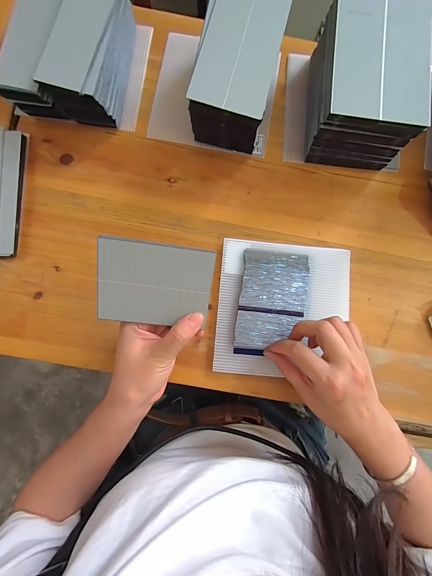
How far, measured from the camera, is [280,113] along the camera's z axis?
361mm

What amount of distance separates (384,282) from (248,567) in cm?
31.8

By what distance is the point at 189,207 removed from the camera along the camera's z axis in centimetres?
35.1

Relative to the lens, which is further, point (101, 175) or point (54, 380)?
point (54, 380)

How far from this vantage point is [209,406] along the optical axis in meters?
0.449

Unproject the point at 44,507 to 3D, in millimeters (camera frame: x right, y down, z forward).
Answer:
(-181, 232, 305)

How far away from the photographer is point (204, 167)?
355 millimetres

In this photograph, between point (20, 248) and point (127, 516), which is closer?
point (127, 516)

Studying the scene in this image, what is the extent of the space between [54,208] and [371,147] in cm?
39.9

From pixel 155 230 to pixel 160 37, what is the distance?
27.4cm

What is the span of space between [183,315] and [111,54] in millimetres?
318

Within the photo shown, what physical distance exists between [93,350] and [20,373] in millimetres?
957

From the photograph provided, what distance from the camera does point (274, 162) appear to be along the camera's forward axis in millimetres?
357

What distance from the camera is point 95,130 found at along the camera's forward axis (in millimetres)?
354

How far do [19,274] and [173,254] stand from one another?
0.720ft

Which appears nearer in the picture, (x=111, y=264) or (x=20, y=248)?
(x=111, y=264)

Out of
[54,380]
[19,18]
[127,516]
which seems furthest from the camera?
[54,380]

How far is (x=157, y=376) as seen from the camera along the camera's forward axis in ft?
0.855

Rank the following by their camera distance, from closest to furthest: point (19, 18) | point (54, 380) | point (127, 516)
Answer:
1. point (127, 516)
2. point (19, 18)
3. point (54, 380)

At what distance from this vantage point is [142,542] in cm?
20.7

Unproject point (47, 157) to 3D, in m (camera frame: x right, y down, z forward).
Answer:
(-0.217, -0.169, 0.351)

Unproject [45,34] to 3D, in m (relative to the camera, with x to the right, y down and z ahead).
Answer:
(-0.187, -0.278, 0.293)

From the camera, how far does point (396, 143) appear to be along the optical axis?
300mm
